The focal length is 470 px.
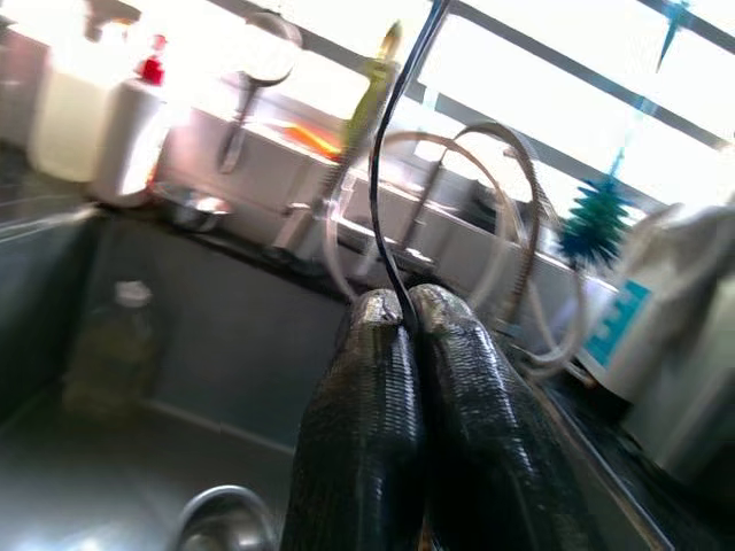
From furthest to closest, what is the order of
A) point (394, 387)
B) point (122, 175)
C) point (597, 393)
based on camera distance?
point (597, 393), point (122, 175), point (394, 387)

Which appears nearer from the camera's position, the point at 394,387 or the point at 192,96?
the point at 394,387

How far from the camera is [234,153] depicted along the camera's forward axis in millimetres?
564

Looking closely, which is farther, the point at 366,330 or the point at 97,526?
the point at 97,526

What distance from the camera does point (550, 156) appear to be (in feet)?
2.022

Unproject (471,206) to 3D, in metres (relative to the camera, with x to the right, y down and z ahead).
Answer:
(0.138, -0.089, 0.613)

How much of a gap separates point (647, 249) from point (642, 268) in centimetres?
2.5

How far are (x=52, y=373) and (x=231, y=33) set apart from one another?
0.440m

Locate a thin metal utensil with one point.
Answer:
(377, 198)

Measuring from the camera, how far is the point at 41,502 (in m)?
0.414

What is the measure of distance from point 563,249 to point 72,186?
527 millimetres

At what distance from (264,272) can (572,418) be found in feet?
1.236

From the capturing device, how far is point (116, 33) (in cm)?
48.9

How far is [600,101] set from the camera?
0.596m

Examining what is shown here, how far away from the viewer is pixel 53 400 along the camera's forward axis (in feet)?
1.668

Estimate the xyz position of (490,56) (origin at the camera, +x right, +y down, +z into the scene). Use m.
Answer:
(0.154, -0.271, 0.570)

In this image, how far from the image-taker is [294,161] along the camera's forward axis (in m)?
0.572

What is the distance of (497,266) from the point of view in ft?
1.957
